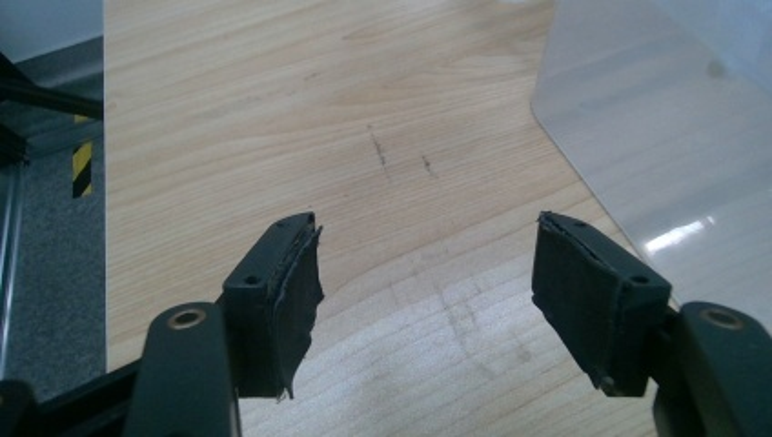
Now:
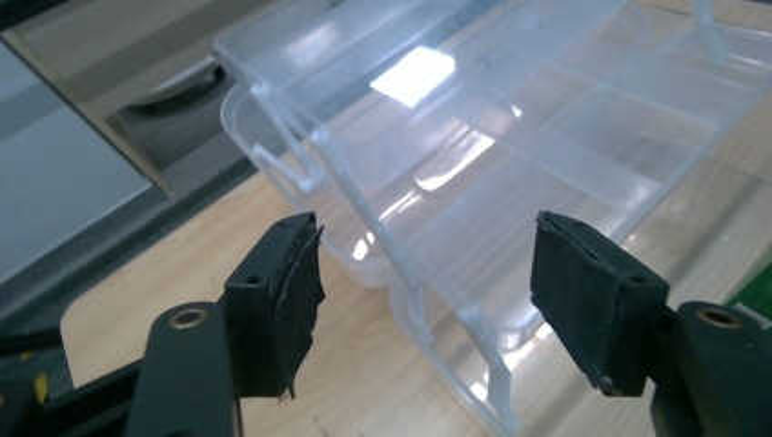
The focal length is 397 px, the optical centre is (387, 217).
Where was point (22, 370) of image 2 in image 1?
[72, 131]
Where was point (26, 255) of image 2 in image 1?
[95, 25]
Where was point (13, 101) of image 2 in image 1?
out of view
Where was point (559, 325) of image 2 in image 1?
on the gripper
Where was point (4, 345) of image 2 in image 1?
[60, 98]
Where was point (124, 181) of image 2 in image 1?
out of view
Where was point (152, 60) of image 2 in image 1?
out of view
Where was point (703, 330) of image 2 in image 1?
on the gripper
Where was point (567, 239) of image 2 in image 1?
on the gripper
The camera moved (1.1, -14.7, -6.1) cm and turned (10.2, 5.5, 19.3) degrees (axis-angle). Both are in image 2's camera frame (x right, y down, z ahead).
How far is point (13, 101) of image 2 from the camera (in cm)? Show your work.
In image 1: out of view, so can't triangulate
Depth by eye ≈ 97.7 cm
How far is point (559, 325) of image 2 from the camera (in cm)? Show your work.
In image 1: it moves with the camera, so can't triangulate
Depth by eye ≈ 9.1 cm
